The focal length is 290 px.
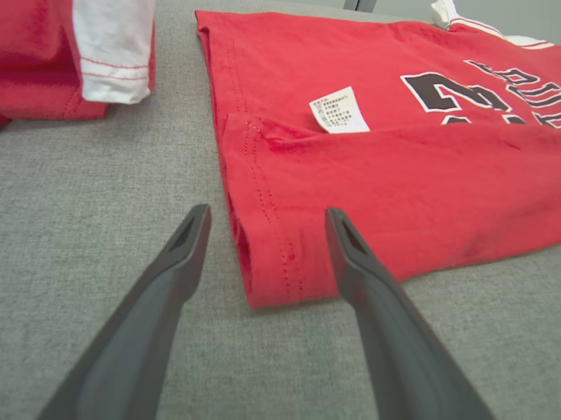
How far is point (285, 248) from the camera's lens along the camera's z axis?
0.378ft

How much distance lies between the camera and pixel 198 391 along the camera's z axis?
9.8 cm

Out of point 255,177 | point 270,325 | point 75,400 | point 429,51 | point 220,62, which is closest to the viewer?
point 75,400

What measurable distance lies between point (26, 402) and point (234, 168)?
0.379 feet

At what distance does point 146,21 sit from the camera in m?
0.126

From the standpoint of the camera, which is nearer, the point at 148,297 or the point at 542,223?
the point at 148,297

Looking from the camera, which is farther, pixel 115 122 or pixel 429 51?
pixel 429 51

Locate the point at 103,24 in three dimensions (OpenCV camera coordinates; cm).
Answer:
(-7.6, -8.0, 11.1)

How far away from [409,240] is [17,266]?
0.167m

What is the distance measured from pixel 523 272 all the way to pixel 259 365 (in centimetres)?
13.6

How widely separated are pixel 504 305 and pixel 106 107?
0.229 metres

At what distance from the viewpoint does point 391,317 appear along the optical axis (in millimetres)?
69

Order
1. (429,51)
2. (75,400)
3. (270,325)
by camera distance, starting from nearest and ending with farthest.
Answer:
(75,400) < (270,325) < (429,51)

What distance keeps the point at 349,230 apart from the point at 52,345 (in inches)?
4.37

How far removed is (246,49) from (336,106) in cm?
8.8

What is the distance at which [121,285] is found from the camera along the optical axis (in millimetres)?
108

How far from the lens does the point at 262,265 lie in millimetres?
110

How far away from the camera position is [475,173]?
16.8 cm

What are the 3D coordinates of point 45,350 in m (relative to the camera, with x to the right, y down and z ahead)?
(-0.083, 0.050, 0.093)

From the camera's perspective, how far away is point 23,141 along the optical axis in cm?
13.4

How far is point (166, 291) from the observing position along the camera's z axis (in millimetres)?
71

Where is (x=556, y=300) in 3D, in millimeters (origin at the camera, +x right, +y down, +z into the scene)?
(133, 44, 142)

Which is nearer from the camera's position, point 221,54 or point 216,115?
point 216,115
